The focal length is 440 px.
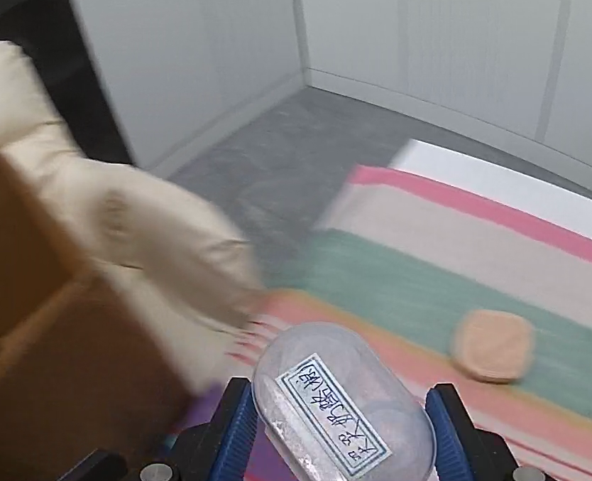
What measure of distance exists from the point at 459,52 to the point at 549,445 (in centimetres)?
113.1

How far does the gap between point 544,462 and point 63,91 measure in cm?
119.2

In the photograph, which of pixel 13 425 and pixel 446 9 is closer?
pixel 13 425

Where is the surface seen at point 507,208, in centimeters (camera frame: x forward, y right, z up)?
(43.2, 22.6, 3.8)

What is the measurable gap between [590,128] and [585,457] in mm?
1015

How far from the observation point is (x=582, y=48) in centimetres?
83.3

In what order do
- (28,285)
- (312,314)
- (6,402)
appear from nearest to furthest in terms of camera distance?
(6,402) → (312,314) → (28,285)

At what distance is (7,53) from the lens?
486 millimetres

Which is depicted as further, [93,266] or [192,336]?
[192,336]

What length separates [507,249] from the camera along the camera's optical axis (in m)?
0.40

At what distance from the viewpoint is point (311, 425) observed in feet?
0.33

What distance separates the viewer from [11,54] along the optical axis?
0.49 meters

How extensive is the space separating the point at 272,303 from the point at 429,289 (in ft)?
0.47

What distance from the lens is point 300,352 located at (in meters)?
0.12

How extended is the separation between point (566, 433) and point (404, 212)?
271mm

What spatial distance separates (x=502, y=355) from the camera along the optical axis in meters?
0.30

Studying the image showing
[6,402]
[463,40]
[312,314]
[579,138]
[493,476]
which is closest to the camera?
[493,476]

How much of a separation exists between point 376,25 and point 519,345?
1.21 m

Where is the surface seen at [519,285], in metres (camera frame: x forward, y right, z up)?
(0.363, 0.205, -0.039)

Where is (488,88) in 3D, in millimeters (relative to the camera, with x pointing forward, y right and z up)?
(1116, 539, 448)

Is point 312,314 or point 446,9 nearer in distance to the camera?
point 312,314

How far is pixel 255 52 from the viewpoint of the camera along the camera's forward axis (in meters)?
1.39

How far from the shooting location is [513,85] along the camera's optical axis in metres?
1.05
